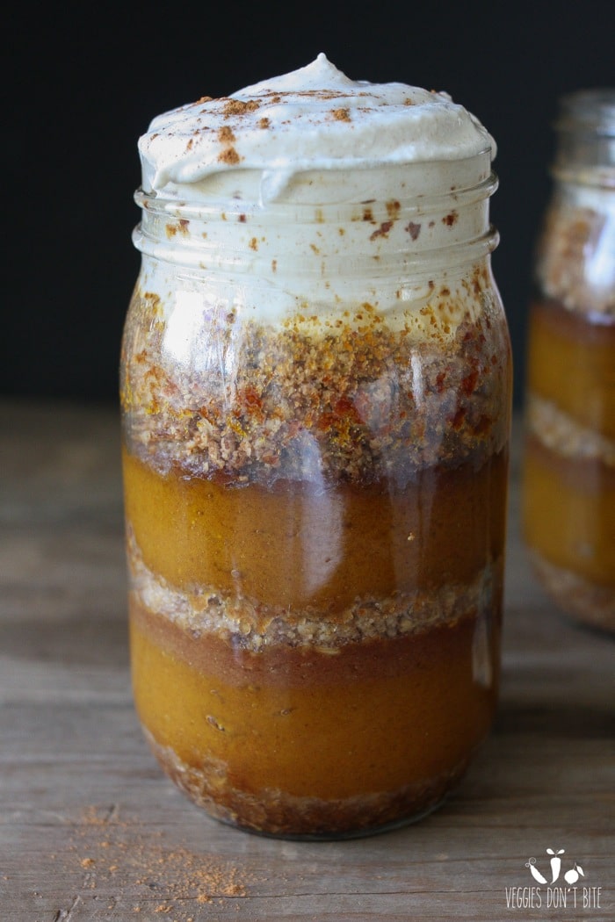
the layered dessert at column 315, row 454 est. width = 95 mm.
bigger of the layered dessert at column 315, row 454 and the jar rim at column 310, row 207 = The layered dessert.
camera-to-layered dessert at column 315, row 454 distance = 422 mm.
